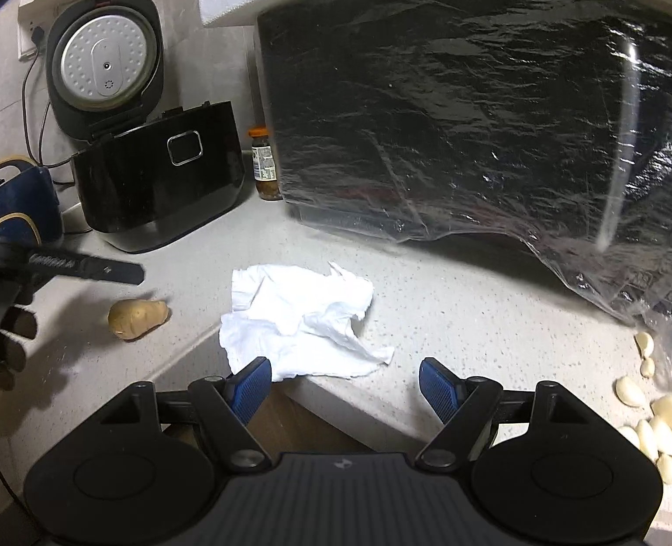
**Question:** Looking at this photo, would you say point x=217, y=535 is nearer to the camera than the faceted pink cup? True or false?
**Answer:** This photo doesn't show any faceted pink cup.

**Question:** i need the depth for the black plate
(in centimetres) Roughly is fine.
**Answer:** This image doesn't seem to have a black plate in it.

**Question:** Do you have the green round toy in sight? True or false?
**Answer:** False.

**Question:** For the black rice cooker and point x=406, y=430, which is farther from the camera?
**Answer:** It's the black rice cooker.

